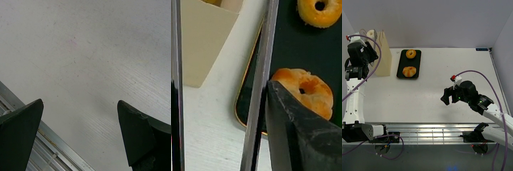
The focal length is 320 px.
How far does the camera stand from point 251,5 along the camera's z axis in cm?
56.0

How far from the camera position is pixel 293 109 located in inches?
4.15

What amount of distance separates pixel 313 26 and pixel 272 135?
471 mm

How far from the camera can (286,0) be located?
0.580m

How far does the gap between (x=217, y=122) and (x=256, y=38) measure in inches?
6.10

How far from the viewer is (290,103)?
0.369 ft

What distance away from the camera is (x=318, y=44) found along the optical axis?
0.578 meters

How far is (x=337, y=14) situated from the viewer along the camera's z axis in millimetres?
567

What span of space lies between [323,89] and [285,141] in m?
0.443

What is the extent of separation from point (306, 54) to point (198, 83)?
20.6cm

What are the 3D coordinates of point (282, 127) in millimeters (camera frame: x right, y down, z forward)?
(8, 13, 101)

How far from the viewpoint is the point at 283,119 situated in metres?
0.102

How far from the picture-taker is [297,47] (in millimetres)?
563

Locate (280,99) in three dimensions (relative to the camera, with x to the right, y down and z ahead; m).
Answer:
(0.008, 0.005, 0.117)

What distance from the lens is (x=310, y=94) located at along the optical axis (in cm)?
51.9

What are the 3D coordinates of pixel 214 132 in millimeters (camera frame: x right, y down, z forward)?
(-64, 71, 491)
